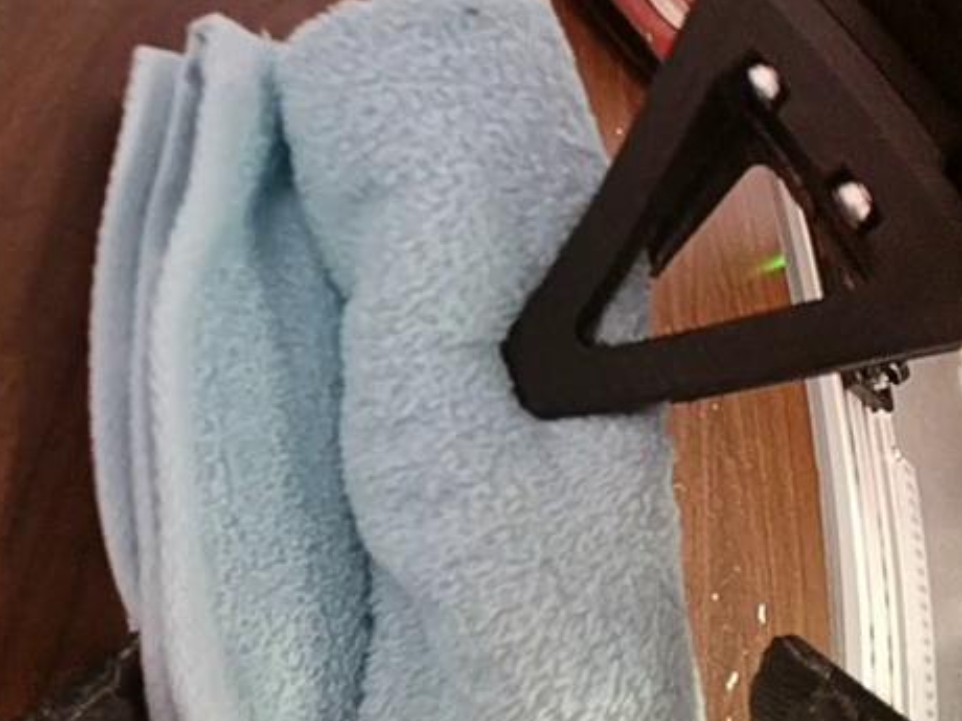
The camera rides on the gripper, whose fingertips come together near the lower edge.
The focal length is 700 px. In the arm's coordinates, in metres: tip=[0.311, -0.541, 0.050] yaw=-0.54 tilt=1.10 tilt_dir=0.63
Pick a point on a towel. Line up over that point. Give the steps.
Towel: pixel (400, 588)
Going straight down, the gripper lands at: (457, 687)
Error right in the image ≈ -0.004 m
Error up in the image ≈ 0.016 m
Image right, in the arm's axes = (cos(yaw), sin(yaw)) = (cos(-0.54), sin(-0.54)) = (0.858, -0.514)
Image up, in the arm's axes = (-sin(yaw), cos(yaw)) = (0.514, 0.858)
Move = error right × image right + error up × image up = -0.004 × (0.858, -0.514) + 0.016 × (0.514, 0.858) = (0.005, 0.016) m
Target = tip + move = (0.311, -0.541) + (0.005, 0.016) = (0.316, -0.525) m
Distance to move = √(0.005² + 0.016²) = 0.017 m
Lined up already (within 0.02 m)? 0.017 < 0.02, so yes
